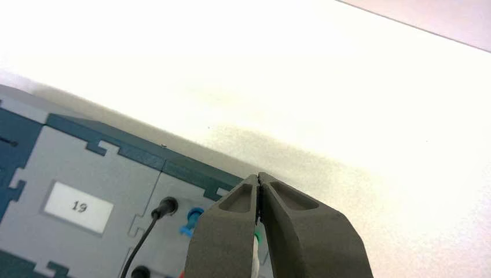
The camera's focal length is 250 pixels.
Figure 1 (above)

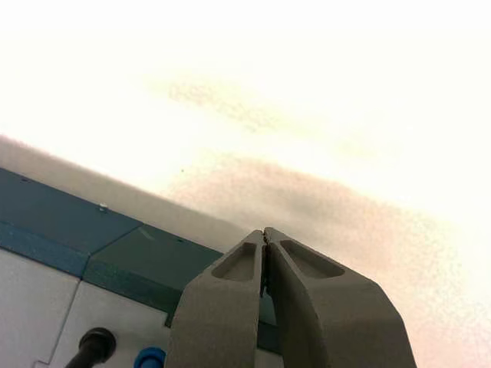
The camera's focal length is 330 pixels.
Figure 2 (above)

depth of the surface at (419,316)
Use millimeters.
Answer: about 209mm
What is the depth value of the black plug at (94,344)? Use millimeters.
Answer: about 125mm
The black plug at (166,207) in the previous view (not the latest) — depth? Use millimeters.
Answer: about 185mm
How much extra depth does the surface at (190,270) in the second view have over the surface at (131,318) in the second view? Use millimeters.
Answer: about 23mm
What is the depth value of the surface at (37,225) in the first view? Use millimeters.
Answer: about 192mm
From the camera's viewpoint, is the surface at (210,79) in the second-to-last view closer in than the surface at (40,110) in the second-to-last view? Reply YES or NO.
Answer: NO
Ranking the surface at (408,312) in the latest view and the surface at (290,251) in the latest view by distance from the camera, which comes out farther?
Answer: the surface at (408,312) in the latest view
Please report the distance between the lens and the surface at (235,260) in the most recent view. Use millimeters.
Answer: about 100mm
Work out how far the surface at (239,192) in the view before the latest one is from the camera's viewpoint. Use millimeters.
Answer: about 105mm
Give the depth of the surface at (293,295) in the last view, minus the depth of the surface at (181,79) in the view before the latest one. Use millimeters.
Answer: -188mm
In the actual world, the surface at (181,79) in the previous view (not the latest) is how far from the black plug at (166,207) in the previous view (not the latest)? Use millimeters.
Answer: about 153mm
